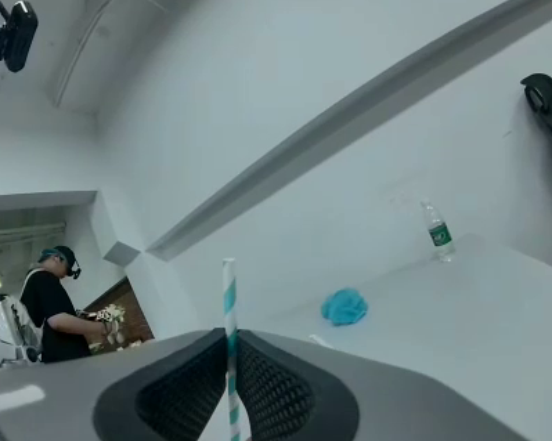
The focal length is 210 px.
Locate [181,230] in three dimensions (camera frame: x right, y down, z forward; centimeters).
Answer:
(-67.6, 6.7, 140.8)

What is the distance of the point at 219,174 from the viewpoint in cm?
108.6

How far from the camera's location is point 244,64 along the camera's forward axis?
0.97 m

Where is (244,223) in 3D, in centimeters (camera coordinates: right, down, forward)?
(-18.7, 1.6, 123.2)

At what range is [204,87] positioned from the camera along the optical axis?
1068mm

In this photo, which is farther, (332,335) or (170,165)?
(170,165)

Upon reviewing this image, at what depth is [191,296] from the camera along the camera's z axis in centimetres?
147.0

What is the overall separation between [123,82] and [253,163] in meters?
1.55

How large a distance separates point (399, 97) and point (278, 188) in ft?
2.44

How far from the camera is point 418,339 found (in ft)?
1.31

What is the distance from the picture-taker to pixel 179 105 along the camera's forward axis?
1147 mm

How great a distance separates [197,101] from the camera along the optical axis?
1095 millimetres

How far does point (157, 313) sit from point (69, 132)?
1818 millimetres

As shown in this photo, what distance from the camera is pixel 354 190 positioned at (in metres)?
0.99

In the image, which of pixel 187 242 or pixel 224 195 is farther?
pixel 187 242

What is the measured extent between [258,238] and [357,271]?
56.4 centimetres

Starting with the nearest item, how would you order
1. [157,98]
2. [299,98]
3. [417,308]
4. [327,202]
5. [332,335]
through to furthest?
[417,308] < [332,335] < [299,98] < [327,202] < [157,98]

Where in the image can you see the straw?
[230,353]
